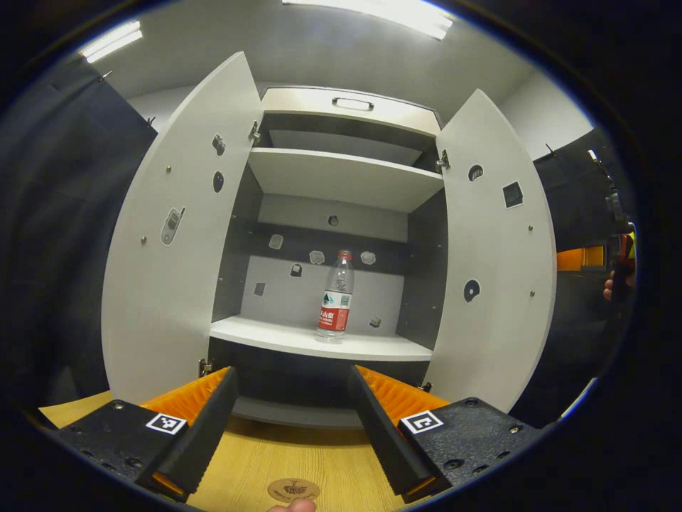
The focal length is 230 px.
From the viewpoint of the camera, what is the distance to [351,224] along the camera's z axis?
709 mm

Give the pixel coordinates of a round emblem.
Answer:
[293, 488]

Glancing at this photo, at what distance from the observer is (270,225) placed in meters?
0.675

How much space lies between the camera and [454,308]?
395 millimetres

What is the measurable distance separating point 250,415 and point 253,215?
605 millimetres

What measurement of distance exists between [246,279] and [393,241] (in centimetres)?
48.0

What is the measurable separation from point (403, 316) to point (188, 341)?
0.580 metres

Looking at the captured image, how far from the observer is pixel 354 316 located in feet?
2.230

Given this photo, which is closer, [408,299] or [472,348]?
[472,348]

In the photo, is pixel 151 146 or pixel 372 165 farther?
pixel 372 165

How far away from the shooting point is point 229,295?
0.507 m

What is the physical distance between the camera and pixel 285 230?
679 mm

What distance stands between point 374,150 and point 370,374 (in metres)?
0.683

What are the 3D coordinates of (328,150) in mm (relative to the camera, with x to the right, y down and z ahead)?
(-24, -381, 655)

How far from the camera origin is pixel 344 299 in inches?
18.45

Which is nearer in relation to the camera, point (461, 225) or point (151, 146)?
point (151, 146)

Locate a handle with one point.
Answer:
(352,104)

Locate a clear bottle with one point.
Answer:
(337,296)

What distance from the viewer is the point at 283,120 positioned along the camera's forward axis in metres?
0.506

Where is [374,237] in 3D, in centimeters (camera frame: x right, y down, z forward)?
(10.6, -6.7, 71.4)
